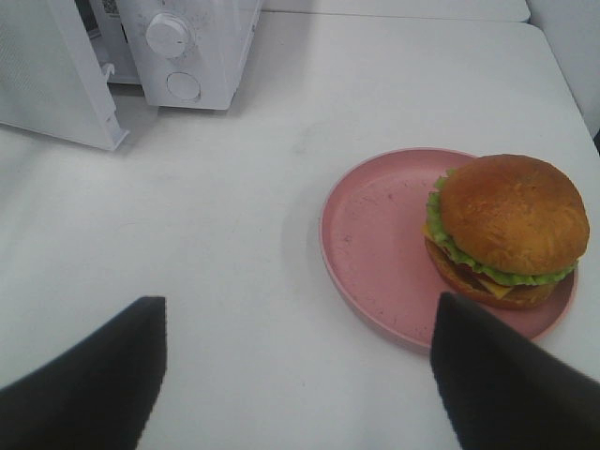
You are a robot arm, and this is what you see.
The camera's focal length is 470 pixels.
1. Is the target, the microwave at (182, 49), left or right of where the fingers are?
left
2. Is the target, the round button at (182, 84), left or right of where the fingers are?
left
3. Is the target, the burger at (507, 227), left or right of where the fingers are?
right
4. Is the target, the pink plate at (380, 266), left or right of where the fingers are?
right
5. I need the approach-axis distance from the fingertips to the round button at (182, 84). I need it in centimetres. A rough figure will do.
41
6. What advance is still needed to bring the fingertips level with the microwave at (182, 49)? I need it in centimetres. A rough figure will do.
37
